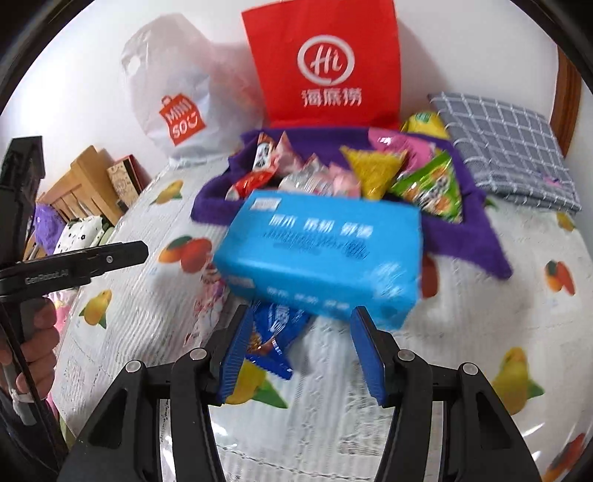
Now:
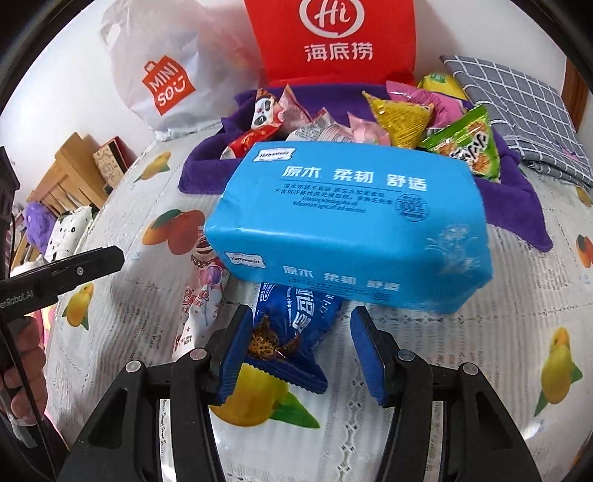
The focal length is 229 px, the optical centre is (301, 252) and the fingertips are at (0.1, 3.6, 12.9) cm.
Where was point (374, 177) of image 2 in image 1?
[333, 226]
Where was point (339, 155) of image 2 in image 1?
[312, 206]
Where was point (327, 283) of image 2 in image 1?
[298, 301]
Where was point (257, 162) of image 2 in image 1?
[252, 210]
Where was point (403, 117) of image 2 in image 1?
[374, 167]
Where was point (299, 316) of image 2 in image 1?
[275, 323]
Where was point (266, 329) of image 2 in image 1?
[253, 331]
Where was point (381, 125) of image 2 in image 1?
[356, 174]
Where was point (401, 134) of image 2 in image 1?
[372, 181]
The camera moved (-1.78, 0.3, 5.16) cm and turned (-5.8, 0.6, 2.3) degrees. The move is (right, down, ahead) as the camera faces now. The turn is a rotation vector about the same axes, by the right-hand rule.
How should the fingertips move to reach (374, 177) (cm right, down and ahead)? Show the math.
In image 1: (333, 226)
Lens distortion: too large to triangulate
Estimated depth: about 11.1 cm
Right of the camera: about 3.8 cm
Down from the camera: about -3.9 cm
Offset = (right, down, depth) - fingertips = (3.8, -3.9, 11.1) - (0.1, 3.6, 12.9) = (3.7, -7.5, -1.8) cm
Is that point where the fingertips would close? no
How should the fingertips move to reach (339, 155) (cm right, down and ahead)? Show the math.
In image 1: (312, 206)
Lens distortion: too large to triangulate
Estimated depth: about 12.5 cm
Right of the camera: about 2.3 cm
Down from the camera: about -5.8 cm
Offset = (right, down, depth) - fingertips = (2.3, -5.8, 12.5) - (0.1, 3.6, 12.9) = (2.2, -9.4, -0.4) cm
Is that point where the fingertips would close? no
